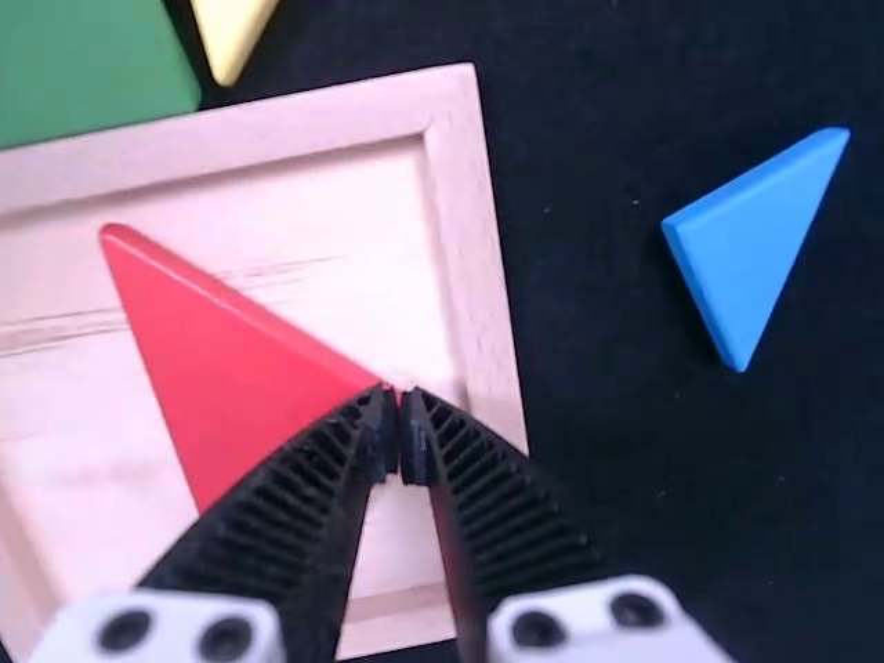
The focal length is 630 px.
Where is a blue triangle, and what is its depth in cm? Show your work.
Pixel: (752, 241)
Endpoints: (690, 204), (799, 253)
Apparent size = sqrt((799 - 690)^2 + (253 - 204)^2) = 120 px
Physical size ≈ 2.4 cm
Distance from the camera = focal length * physical size / apparent size = 630 * 2.4 / 120 = 12.6 cm
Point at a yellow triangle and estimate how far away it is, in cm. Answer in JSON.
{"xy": [235, 28], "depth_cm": 10.6}
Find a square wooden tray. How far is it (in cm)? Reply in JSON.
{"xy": [462, 209], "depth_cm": 12.1}
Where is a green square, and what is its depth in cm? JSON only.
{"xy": [84, 69], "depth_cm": 10.7}
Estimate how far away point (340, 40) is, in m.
0.110
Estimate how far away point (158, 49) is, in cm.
10.7
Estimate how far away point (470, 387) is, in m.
0.136
